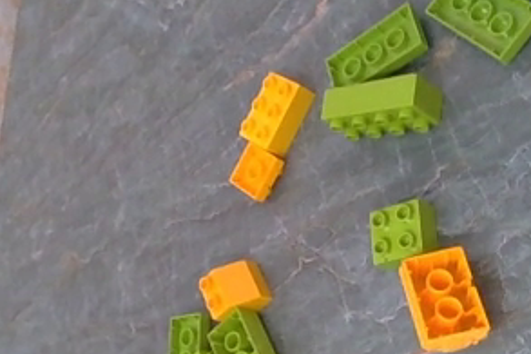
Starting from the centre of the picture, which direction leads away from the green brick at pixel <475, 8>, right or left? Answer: left
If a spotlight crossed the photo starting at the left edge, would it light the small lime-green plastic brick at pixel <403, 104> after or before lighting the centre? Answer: after
